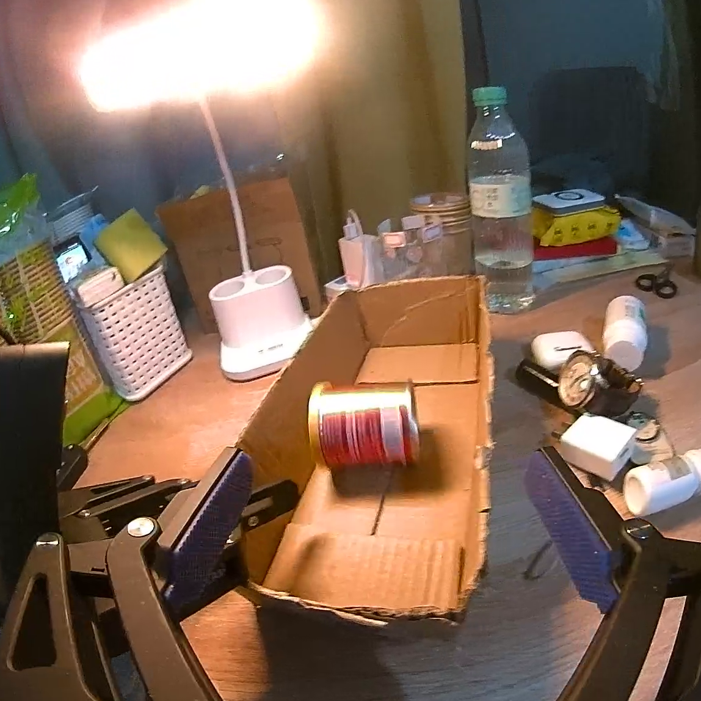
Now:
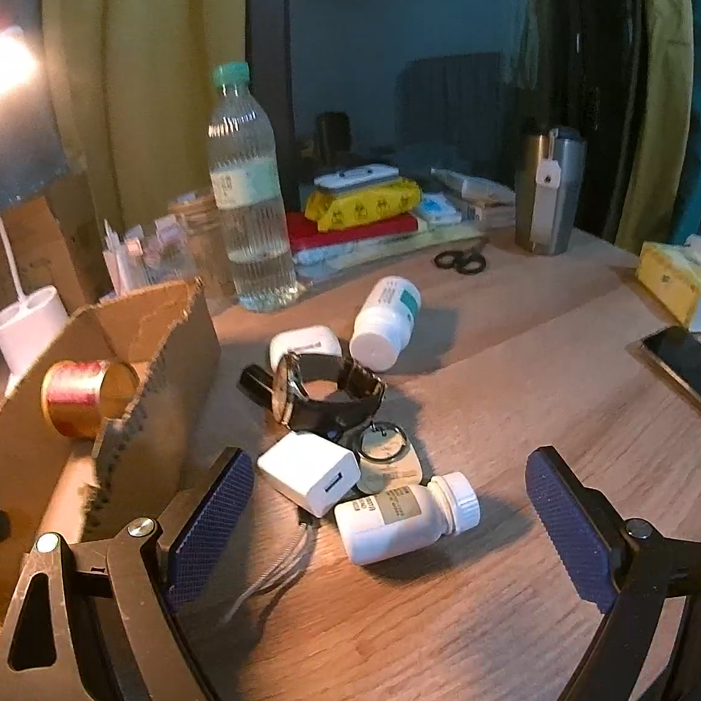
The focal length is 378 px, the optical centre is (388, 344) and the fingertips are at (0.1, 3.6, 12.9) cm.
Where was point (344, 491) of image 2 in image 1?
[624, 462]
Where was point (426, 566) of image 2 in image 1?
[677, 519]
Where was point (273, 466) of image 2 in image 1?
[579, 441]
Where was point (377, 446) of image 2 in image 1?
[639, 430]
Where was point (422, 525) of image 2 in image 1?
[691, 482]
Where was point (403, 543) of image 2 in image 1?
[681, 495]
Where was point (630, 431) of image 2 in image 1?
out of view
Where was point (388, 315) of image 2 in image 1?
[635, 327]
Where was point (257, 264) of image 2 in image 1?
[505, 271]
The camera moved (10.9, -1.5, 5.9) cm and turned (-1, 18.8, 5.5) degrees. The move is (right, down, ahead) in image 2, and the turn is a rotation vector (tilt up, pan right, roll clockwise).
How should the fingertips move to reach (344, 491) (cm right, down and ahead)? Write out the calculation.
Match in image 1: (624, 462)
Lens distortion: too large to triangulate
Depth: about 18.1 cm
Right of the camera: about -2.2 cm
Down from the camera: about 7.5 cm
From the fingertips = (right, down, depth) - fingertips = (-2.2, 7.5, 18.1) - (0.1, 3.6, 12.9) = (-2.3, 3.9, 5.2) cm
Would the fingertips close on that exact spot? no
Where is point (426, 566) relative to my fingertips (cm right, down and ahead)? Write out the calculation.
Match in image 1: (677, 519)
Lens distortion: too large to triangulate
Depth: about 15.5 cm
Right of the camera: about 1.8 cm
Down from the camera: about 10.5 cm
From the fingertips = (right, down, depth) - fingertips = (1.8, 10.5, 15.5) - (0.1, 3.6, 12.9) = (1.7, 6.9, 2.6) cm
Would the fingertips close on that exact spot? no
